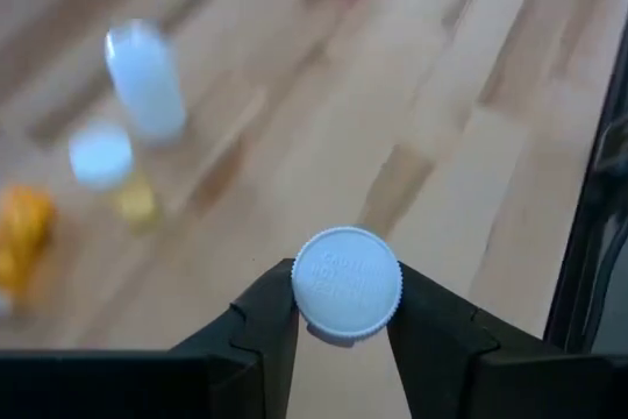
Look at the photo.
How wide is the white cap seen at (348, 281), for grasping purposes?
Maybe 26 mm.
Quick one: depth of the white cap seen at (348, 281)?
Approximately 88 mm.
